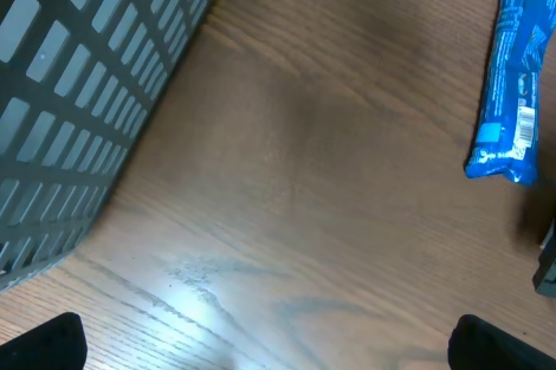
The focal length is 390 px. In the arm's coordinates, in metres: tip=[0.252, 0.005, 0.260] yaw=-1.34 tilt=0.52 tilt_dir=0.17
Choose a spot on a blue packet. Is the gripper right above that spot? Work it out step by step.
Blue packet: at (517, 88)
Going straight down, the gripper lands at: (254, 253)
Offset right in the image: about 0.238 m
Offset up in the image: about 0.154 m
Image right, in the arm's axes = (cos(yaw), sin(yaw)) = (cos(-1.34), sin(-1.34)) = (0.229, -0.973)
Image up, in the arm's axes = (-sin(yaw), cos(yaw)) = (0.973, 0.229)
Move = offset right * image right + offset up * image up = 0.238 * (0.229, -0.973) + 0.154 * (0.973, 0.229) = (0.204, -0.196) m
New position = tip + move = (0.252, 0.005) + (0.204, -0.196) = (0.456, -0.191) m
Length of the move = sqrt(0.204^2 + (-0.196)^2) = 0.283 m
Lined up (within 0.02 m)? 0.283 >= 0.02, so no
